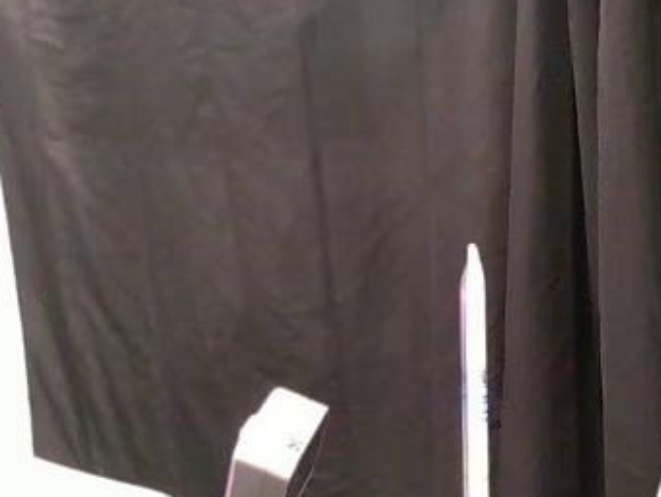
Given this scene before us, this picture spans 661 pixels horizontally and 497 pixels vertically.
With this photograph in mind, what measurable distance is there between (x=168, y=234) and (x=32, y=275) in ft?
1.055

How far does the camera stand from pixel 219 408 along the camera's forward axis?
1431mm

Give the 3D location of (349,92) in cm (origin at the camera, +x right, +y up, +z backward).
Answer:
(3.4, 25.2, -125.6)

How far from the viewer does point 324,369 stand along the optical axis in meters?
1.328

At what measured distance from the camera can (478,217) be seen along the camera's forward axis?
3.682 ft

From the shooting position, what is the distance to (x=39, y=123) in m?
1.534

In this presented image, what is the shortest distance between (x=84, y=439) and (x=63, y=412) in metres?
0.068

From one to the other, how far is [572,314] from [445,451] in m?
0.365

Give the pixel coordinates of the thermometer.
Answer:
(476, 414)

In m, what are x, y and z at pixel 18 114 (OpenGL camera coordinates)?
(-0.585, 0.254, -1.548)

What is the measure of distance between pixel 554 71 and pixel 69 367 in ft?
3.585

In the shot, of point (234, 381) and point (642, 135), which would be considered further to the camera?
point (234, 381)

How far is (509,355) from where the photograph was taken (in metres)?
1.053

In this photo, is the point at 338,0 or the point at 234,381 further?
the point at 234,381

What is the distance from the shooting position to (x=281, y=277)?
1.345 meters

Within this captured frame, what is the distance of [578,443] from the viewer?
3.375ft

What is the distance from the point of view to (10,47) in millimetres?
1544

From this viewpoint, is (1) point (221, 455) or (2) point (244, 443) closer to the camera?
(2) point (244, 443)
